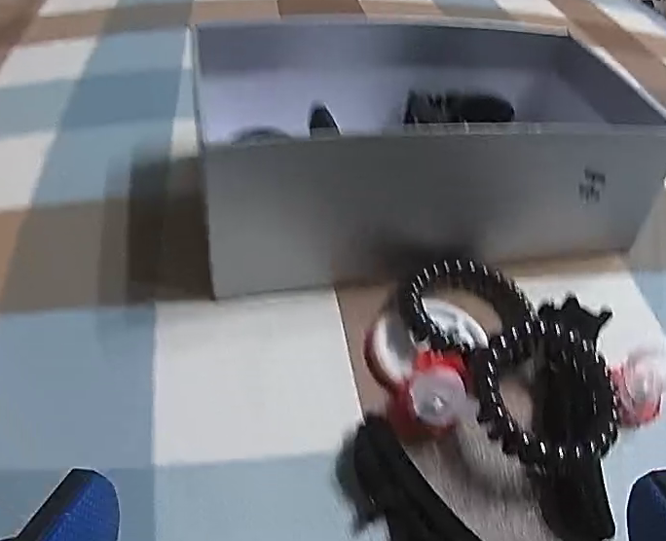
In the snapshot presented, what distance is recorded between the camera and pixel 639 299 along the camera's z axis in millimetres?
224

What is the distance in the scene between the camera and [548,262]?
0.235 meters

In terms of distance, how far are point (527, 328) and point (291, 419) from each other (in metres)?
0.078

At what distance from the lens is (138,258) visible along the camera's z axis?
0.220 m

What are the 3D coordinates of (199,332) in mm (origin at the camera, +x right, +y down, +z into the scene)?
(-45, 20, 198)

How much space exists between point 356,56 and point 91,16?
0.856ft

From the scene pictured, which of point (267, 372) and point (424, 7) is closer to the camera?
point (267, 372)

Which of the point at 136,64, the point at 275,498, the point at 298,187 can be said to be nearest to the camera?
the point at 275,498

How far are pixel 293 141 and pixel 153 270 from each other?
0.268 ft

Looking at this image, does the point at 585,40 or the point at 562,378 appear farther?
the point at 585,40

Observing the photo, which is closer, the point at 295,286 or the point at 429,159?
the point at 429,159

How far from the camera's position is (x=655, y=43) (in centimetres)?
47.0

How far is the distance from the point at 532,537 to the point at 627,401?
5.9 centimetres

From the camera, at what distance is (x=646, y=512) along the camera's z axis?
0.091 meters

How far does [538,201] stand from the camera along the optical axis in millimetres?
209

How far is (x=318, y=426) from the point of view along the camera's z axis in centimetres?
17.5

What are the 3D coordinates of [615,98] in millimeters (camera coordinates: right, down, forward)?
(124, -78, 239)

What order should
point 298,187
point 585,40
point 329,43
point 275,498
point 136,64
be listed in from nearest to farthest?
point 275,498
point 298,187
point 329,43
point 136,64
point 585,40

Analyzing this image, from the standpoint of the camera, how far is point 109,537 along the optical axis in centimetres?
10.2

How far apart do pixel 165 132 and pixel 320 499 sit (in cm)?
19.7

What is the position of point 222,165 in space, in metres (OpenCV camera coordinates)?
(-0.032, -0.030, 0.168)

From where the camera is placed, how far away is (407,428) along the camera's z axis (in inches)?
6.86

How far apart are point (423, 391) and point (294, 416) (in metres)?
0.040
